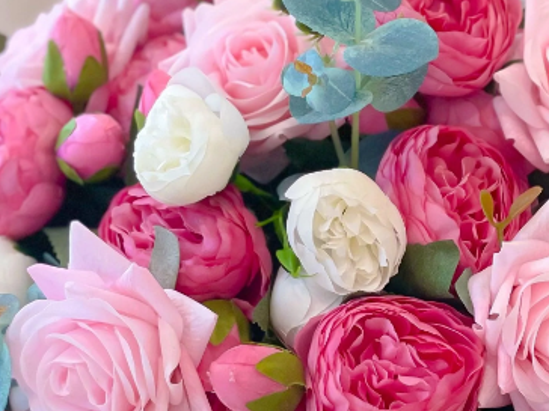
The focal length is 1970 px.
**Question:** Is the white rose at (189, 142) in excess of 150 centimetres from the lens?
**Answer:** nope

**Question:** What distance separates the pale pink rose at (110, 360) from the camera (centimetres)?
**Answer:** It's about 80.5 centimetres away.

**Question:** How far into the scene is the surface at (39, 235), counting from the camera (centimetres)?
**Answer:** That's 92.5 centimetres.

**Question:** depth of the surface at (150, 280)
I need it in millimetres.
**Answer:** Approximately 811 millimetres.

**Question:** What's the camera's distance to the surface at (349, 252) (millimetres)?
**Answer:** Approximately 813 millimetres.

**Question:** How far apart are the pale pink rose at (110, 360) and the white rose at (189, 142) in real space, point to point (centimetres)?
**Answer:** Somewhere around 9.9 centimetres.

